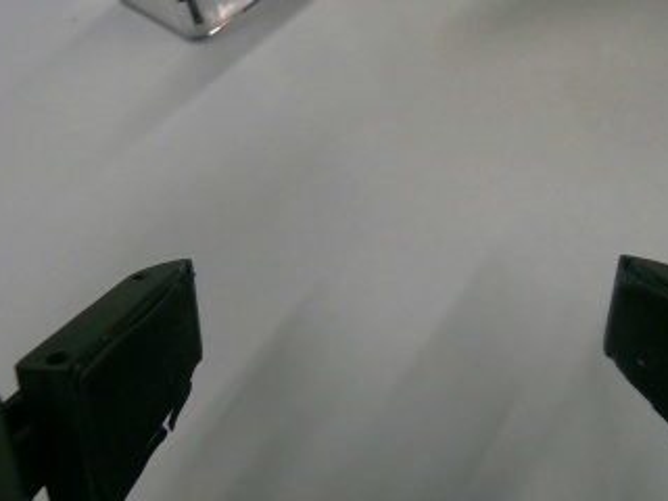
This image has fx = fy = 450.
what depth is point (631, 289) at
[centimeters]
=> 7.9 cm
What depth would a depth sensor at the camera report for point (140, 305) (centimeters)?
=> 7.3 cm
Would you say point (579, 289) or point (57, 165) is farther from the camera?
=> point (57, 165)
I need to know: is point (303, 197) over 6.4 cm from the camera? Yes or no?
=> yes
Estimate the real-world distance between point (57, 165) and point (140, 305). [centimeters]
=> 11.9 cm
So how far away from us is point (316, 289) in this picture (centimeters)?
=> 13.2 cm
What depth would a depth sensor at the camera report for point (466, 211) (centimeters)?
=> 14.1 cm
